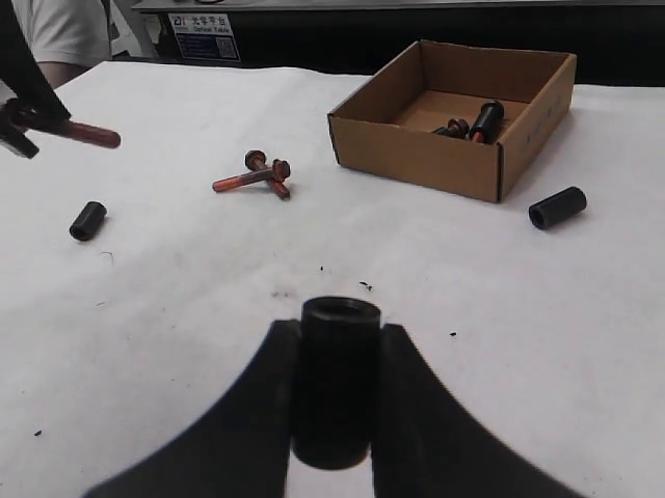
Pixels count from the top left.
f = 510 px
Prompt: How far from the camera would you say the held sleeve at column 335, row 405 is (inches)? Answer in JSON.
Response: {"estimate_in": 4.1}

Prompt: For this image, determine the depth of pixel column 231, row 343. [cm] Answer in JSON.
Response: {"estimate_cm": 31.3}

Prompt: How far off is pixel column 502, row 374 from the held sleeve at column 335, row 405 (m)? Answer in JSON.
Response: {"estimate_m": 0.186}

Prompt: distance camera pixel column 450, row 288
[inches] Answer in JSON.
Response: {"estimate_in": 12.4}

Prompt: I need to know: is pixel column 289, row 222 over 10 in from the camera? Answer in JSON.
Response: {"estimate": true}

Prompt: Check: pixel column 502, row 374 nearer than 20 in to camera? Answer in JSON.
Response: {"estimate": true}

